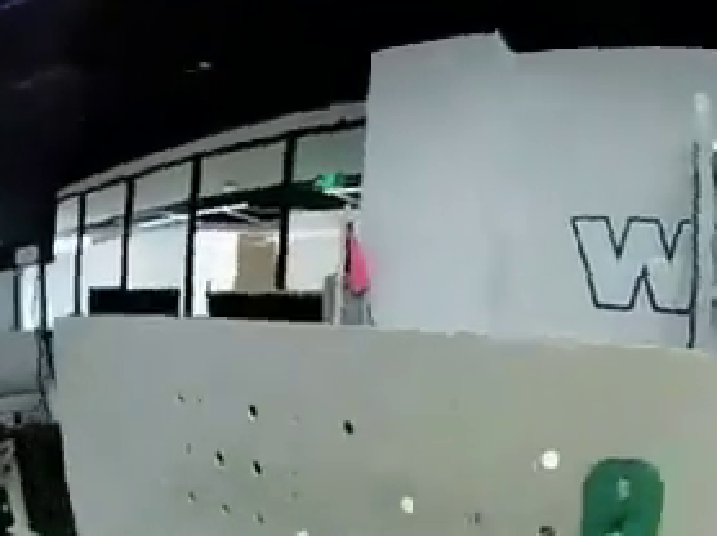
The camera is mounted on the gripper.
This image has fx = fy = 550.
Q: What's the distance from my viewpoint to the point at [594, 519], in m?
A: 0.14 meters
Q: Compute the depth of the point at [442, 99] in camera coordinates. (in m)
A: 2.82 meters
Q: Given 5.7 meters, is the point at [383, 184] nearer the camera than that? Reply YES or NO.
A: YES
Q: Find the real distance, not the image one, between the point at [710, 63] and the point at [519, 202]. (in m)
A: 1.26 meters
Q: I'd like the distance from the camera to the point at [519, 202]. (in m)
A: 2.64 meters
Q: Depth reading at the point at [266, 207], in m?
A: 4.28 meters
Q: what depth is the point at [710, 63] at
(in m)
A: 2.21 meters
